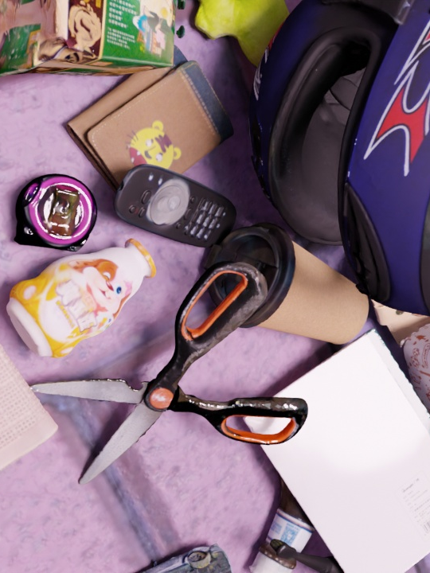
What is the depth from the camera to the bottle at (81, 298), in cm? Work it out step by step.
Edge pixels: (16, 331), (150, 253)
Physical size across the line of sight ≈ 11.7 cm
Apparent size = sqrt((150 - 16)^2 + (331 - 253)^2) = 155 px
Focal length ≈ 730 px
Distance = focal length * physical size / apparent size = 730 * 11.7 / 155 = 55.1 cm
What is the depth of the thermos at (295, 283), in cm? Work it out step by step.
Edge pixels: (216, 244), (347, 342)
Physical size across the line of sight ≈ 14.5 cm
Apparent size = sqrt((347 - 216)^2 + (342 - 244)^2) = 164 px
Distance = focal length * physical size / apparent size = 730 * 14.5 / 164 = 64.5 cm
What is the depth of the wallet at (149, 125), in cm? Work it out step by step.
Edge pixels: (94, 168), (208, 82)
Physical size across the line of sight ≈ 11.6 cm
Apparent size = sqrt((208 - 94)^2 + (168 - 82)^2) = 143 px
Distance = focal length * physical size / apparent size = 730 * 11.6 / 143 = 59.2 cm
